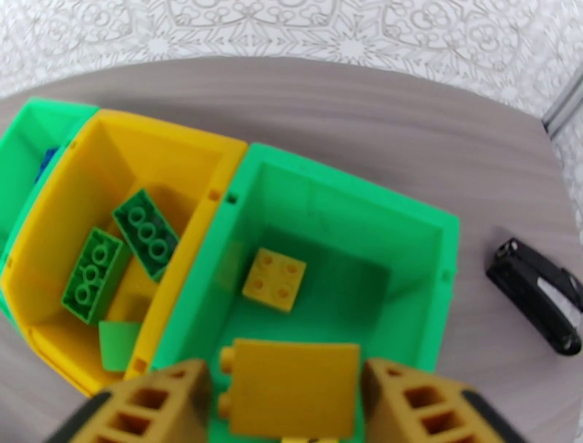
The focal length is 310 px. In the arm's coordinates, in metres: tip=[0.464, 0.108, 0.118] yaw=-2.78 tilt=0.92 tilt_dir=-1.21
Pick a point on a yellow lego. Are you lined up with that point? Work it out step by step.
Yellow lego: pixel (291, 376)
Where the gripper would land if lowered vertically: (295, 375)
Error right in the image: about -0.001 m
Error up in the image: about 0.000 m
Image right, in the arm's axes = (cos(yaw), sin(yaw)) = (cos(-2.78), sin(-2.78)) = (-0.935, -0.354)
Image up, in the arm's axes = (-sin(yaw), cos(yaw)) = (0.354, -0.935)
Move = error right * image right + error up * image up = -0.001 * (-0.935, -0.354) + 0.000 * (0.354, -0.935) = (0.001, 0.000) m
New position = tip + move = (0.464, 0.108) + (0.001, 0.000) = (0.465, 0.108) m
Distance to move = sqrt(0.001^2 + 0.000^2) = 0.001 m
Lined up (within 0.02 m)? 0.001 < 0.02, so yes
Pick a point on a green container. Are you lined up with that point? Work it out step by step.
Green container: pixel (430, 292)
Where the gripper would land if lowered vertically: (295, 375)
Error right in the image: about 0.067 m
Error up in the image: about 0.032 m
Image right, in the arm's axes = (cos(yaw), sin(yaw)) = (cos(-2.78), sin(-2.78)) = (-0.935, -0.354)
Image up, in the arm's axes = (-sin(yaw), cos(yaw)) = (0.354, -0.935)
Move = error right * image right + error up * image up = 0.067 * (-0.935, -0.354) + 0.032 * (0.354, -0.935) = (-0.051, -0.054) m
New position = tip + move = (0.464, 0.108) + (-0.051, -0.054) = (0.413, 0.054) m
Distance to move = sqrt((-0.051)^2 + (-0.054)^2) = 0.074 m
Lined up (within 0.02 m)? 0.074 >= 0.02, so no
